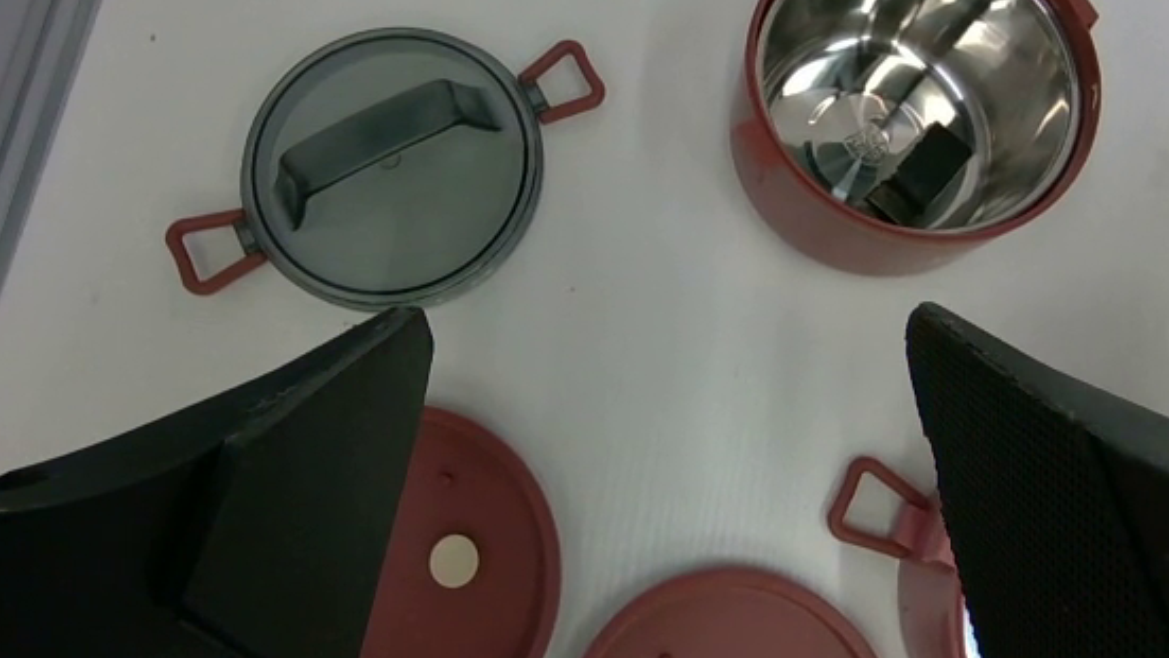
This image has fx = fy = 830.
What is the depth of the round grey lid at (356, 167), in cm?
40.1
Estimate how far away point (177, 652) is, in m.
0.076
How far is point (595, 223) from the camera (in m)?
0.407
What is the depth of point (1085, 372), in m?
0.394
